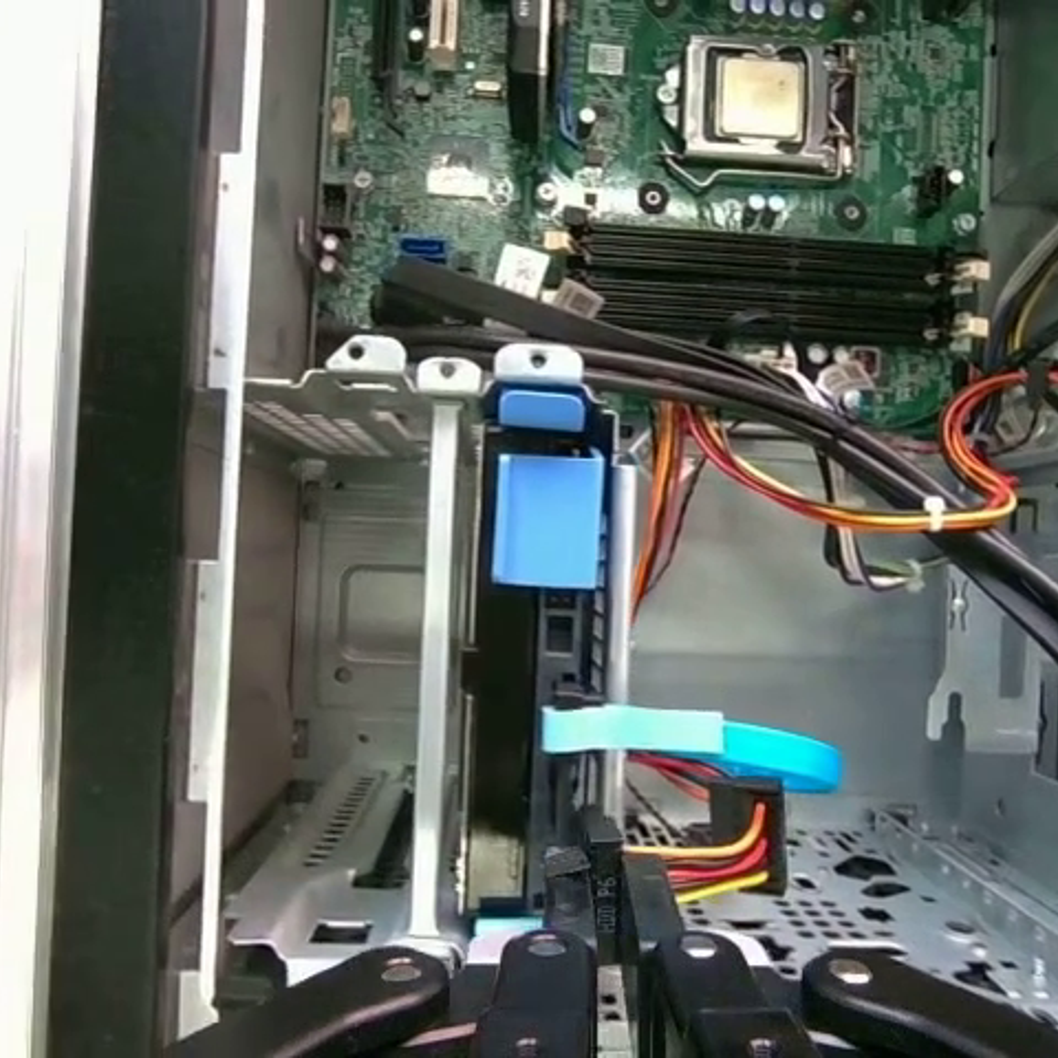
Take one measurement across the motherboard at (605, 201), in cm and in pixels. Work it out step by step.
Actual span ≈ 24.4 cm
Opposite edges: (322, 192), (978, 214)
Span in pixels = √((978 - 322)² + (214 - 192)²) = 656 px
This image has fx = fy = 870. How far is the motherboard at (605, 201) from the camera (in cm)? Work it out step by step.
Distance = focal length × actual span / span in pixels = 870 × 24.4 / 656 = 32.4 cm
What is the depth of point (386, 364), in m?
0.172
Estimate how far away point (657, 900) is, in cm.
12.8
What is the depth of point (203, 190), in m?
0.157
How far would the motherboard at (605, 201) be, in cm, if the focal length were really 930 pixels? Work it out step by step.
Distance = focal length × actual span / span in pixels = 930 × 24.4 / 656 = 34.6 cm
